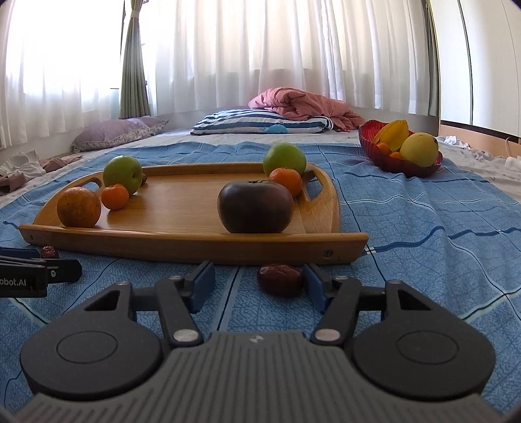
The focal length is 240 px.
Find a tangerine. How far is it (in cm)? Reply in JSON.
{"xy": [288, 178], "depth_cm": 27.6}
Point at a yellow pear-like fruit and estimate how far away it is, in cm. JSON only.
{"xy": [418, 149], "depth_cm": 40.0}
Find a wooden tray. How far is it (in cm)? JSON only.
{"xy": [171, 221], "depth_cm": 24.4}
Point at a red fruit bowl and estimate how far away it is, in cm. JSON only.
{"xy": [387, 163], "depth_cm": 43.8}
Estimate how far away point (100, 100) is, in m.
1.268
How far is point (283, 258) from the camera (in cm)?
17.6
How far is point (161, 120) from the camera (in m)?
1.589
